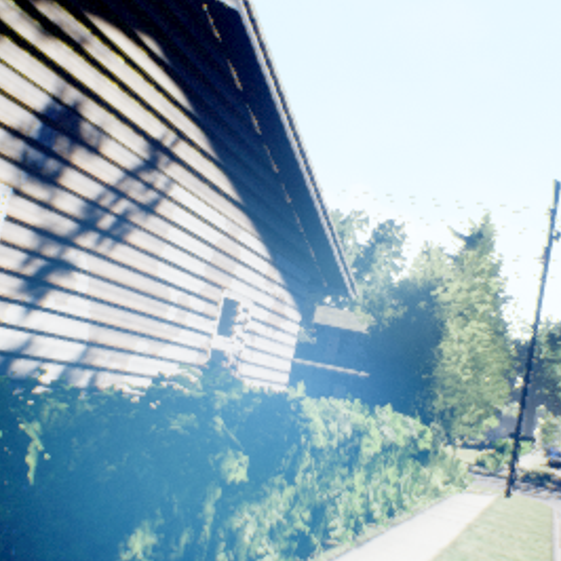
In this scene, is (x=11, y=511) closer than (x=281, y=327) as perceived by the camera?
Yes

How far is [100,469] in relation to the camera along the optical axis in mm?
4580

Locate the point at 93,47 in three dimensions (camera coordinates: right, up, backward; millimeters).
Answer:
(-1758, 2221, -6814)

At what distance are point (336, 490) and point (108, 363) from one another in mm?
4257

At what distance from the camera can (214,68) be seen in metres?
8.78

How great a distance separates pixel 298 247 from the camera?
1195cm

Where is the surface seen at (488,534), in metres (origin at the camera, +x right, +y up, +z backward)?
(4.61, -5.62, -14.25)

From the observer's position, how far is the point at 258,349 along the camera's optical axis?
1099 centimetres

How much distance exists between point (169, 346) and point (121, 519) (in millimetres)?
3736

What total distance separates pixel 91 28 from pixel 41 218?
190cm

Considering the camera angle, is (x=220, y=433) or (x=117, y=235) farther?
(x=117, y=235)

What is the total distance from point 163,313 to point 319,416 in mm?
2383

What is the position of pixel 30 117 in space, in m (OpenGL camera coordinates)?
(-2.15, 1.41, -6.21)

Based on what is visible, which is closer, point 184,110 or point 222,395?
point 222,395

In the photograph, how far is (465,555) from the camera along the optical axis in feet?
37.7

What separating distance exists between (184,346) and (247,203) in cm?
240

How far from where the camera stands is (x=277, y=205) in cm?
1095

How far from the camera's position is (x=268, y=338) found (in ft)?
37.1

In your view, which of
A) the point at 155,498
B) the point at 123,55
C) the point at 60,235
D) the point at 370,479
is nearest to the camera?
the point at 155,498

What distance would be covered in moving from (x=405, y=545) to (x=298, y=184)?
6506 millimetres

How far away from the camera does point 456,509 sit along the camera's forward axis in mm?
17522

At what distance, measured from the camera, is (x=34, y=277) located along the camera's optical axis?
647 cm

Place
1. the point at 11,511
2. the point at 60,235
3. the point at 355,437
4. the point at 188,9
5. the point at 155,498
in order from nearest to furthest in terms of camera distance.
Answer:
the point at 11,511 < the point at 155,498 < the point at 60,235 < the point at 188,9 < the point at 355,437
